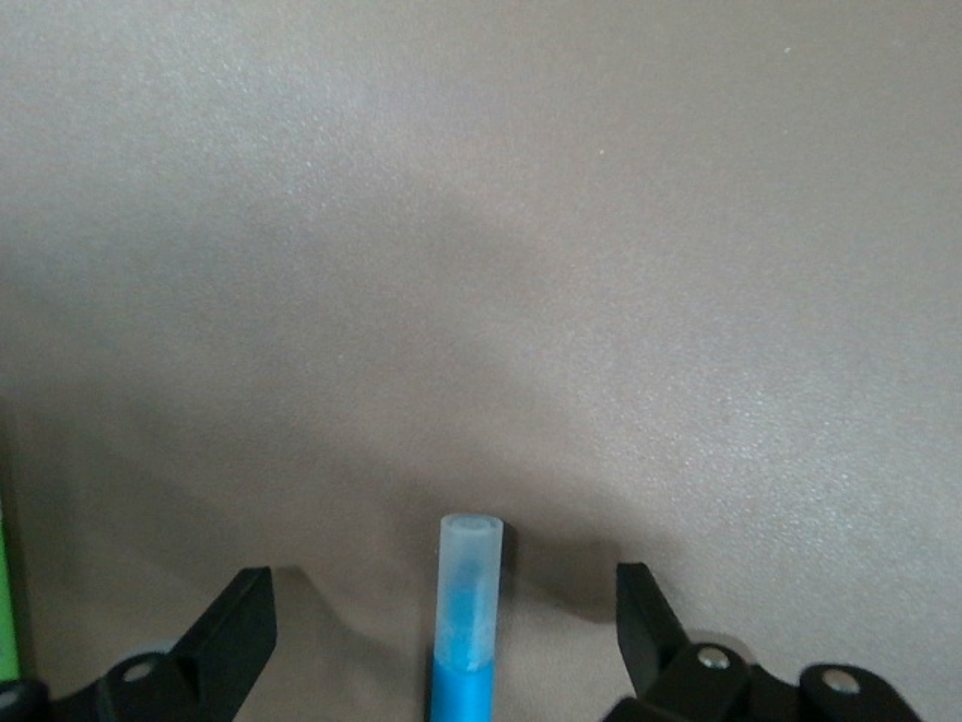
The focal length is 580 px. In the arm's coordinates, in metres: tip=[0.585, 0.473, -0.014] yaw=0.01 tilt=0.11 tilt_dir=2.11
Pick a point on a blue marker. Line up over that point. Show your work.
Blue marker: at (463, 640)
Where the gripper would land: (446, 575)
Gap right in the image ≈ 0.007 m
Gap up in the image ≈ -0.007 m
Image right, in the arm's axes = (cos(yaw), sin(yaw)) = (cos(0.01), sin(0.01)) = (1.000, 0.010)
Image up, in the arm's axes = (-sin(yaw), cos(yaw)) = (-0.010, 1.000)
Move = gap right × image right + gap up × image up = 0.007 × (1.000, 0.010) + (-0.007) × (-0.010, 1.000) = (0.007, -0.007) m
New position = tip + move = (0.585, 0.473) + (0.007, -0.007) = (0.592, 0.466) m
Length of the move = √(0.007² + (-0.007)²) = 0.010 m
Already lined up (within 0.02 m)? 0.010 < 0.02, so yes
